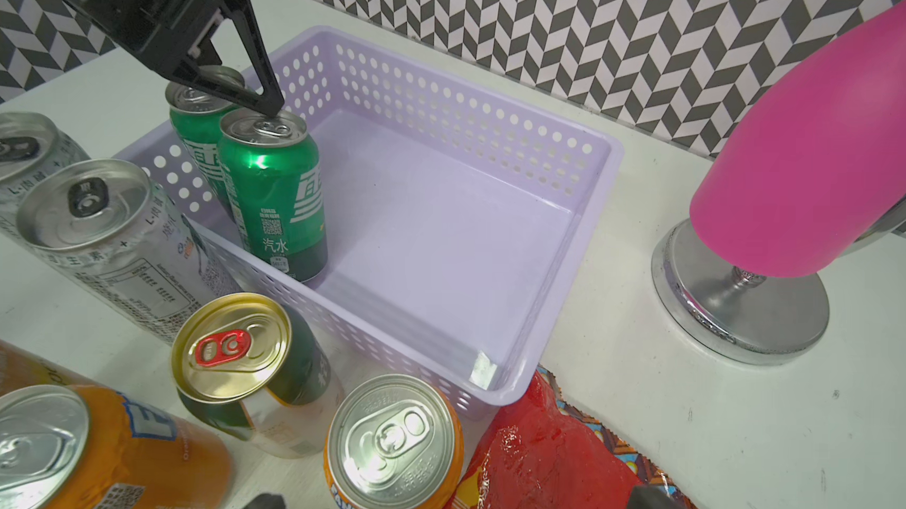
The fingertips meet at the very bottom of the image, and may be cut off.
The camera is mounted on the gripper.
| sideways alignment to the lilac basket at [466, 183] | right by 34 mm |
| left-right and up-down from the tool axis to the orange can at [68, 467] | left by 148 mm / down by 30 mm |
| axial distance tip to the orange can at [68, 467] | 34 mm |
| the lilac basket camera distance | 377 mm |
